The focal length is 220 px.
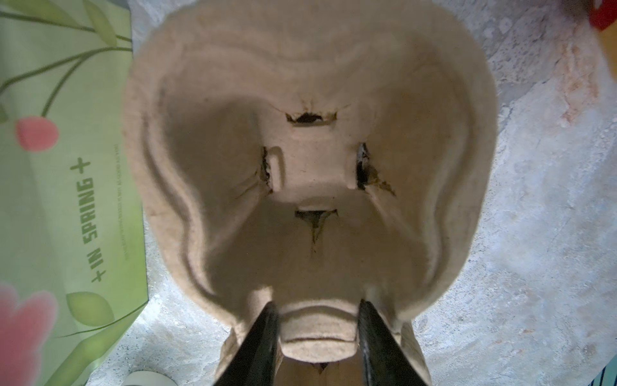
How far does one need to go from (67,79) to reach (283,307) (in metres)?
0.125

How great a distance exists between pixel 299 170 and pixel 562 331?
0.923 feet

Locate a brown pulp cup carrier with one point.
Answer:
(310, 167)

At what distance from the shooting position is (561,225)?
0.153 meters

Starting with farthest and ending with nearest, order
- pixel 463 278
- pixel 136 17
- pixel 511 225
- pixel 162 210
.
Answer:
pixel 463 278 > pixel 511 225 > pixel 136 17 > pixel 162 210

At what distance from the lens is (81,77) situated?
3.73 inches

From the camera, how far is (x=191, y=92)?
60 millimetres

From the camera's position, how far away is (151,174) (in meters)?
0.062

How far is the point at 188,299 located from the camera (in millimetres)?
194

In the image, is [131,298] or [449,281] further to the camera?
[131,298]

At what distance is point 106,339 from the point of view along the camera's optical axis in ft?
0.499

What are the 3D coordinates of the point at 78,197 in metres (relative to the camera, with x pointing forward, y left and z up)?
(0.108, 0.120, -0.003)

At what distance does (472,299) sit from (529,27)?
0.596 ft

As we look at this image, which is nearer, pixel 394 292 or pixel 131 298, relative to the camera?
pixel 394 292

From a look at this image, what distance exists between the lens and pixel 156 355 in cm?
22.9

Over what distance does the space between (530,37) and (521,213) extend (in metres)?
0.102

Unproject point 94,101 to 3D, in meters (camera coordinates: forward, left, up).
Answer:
(0.103, 0.106, 0.039)

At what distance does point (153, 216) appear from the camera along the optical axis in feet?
0.223
